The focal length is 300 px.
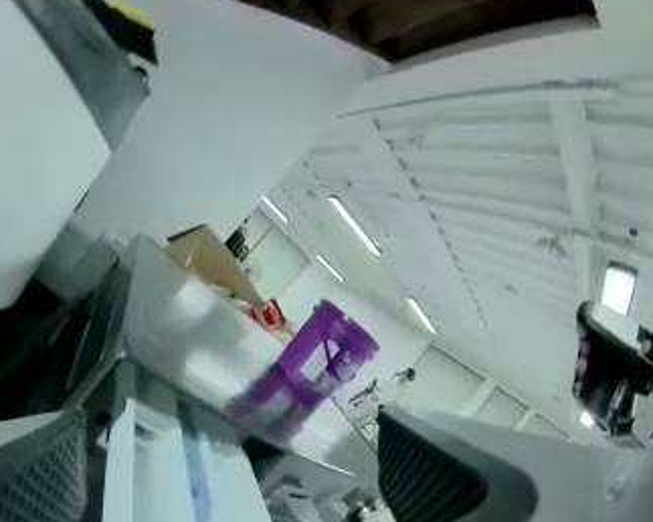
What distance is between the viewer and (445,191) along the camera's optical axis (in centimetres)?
292.4

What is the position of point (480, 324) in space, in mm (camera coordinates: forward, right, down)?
(4819, 2465, 987)

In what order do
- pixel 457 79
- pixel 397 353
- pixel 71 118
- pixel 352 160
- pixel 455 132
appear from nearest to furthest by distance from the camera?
1. pixel 71 118
2. pixel 457 79
3. pixel 455 132
4. pixel 352 160
5. pixel 397 353

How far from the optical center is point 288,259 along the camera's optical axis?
814.8 centimetres

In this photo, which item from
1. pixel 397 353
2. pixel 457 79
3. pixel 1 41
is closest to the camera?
pixel 1 41

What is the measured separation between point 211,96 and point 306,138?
2.035 ft

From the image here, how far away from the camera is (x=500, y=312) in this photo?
4.00 m

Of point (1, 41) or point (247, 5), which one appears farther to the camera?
point (247, 5)

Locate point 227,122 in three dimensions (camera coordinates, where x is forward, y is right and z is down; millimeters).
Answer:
(1476, -496, -743)

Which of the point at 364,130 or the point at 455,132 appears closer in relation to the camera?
the point at 455,132

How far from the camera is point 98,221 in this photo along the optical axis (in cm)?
122.9

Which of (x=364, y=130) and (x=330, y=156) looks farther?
(x=330, y=156)

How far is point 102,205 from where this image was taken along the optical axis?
4.007 feet

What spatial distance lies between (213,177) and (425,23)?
1.49 m

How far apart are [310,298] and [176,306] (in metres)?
7.91

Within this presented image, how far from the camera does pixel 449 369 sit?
21.028ft

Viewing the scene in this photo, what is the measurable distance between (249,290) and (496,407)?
6.20m

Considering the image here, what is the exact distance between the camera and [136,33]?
13.49 inches

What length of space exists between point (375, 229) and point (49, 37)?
4.66 meters

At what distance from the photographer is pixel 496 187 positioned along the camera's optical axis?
2398 millimetres

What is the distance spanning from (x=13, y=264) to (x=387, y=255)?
522.7cm

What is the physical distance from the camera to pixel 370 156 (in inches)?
126.13

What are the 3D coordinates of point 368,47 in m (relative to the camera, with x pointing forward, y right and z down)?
(1.736, 0.322, -1.319)
